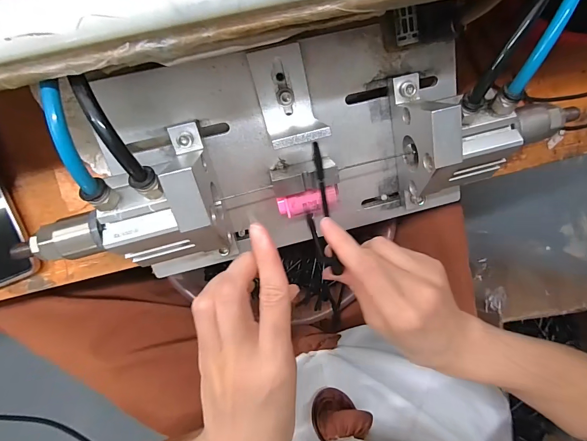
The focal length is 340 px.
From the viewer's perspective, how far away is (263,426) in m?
0.194

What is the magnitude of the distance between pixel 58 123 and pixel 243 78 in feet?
0.381

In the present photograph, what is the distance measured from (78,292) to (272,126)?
31.4 cm

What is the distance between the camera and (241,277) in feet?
0.629

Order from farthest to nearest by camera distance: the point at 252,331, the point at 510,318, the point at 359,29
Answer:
1. the point at 510,318
2. the point at 359,29
3. the point at 252,331

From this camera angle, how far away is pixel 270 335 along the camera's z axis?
0.191 meters

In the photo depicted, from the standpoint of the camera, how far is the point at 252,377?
0.612 feet

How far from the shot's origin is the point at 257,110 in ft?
0.816

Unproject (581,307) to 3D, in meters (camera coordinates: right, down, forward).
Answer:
(0.524, 0.157, 0.589)

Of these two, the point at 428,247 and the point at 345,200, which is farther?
the point at 428,247

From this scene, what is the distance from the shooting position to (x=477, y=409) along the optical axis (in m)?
0.363

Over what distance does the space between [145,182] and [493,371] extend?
0.283 meters

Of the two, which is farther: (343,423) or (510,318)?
(510,318)

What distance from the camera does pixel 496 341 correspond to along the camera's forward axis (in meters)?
0.260

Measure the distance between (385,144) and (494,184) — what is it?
746 millimetres

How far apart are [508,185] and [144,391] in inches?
35.96

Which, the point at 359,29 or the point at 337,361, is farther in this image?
the point at 337,361

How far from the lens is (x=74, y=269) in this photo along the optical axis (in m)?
0.311

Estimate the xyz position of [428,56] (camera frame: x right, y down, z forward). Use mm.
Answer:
(105, -128, 248)

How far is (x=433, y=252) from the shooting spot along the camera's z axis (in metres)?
0.431

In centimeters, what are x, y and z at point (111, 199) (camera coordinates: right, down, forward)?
(-10.6, -1.3, 20.2)

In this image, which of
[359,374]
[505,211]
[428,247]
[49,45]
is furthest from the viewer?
[505,211]

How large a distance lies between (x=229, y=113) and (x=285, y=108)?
4.2 cm
